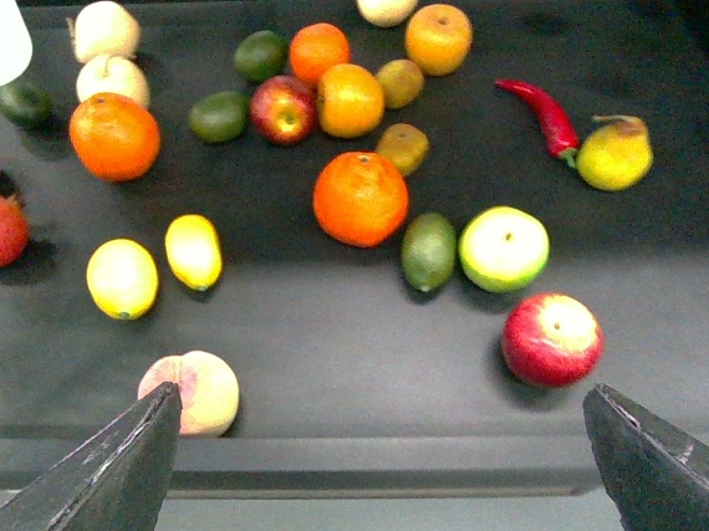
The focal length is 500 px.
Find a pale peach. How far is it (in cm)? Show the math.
Location: (190, 392)
Edge pixels: (157, 359), (231, 422)
Size in pixels = √((231 - 157)² + (422 - 359)²) = 97 px
Actual size ≈ 8.5 cm
Depth = focal length · actual size / size in pixels = 500 · 8.5 / 97 = 43.8 cm
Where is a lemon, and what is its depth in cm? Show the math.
Location: (122, 277)
Edge pixels: (122, 238), (122, 320)
Size in pixels = 320 - 238 = 82 px
Actual size ≈ 8.4 cm
Depth = focal length · actual size / size in pixels = 500 · 8.4 / 82 = 51.2 cm
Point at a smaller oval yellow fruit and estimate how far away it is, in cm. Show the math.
Location: (193, 249)
Edge pixels: (186, 215), (201, 291)
Size in pixels = √((201 - 186)² + (291 - 215)²) = 77 px
Actual size ≈ 8.1 cm
Depth = focal length · actual size / size in pixels = 500 · 8.1 / 77 = 52.6 cm
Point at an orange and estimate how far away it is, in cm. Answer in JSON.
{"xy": [115, 136], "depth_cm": 53.5}
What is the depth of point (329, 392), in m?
0.47
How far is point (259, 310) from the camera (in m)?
0.51
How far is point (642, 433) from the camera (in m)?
0.08
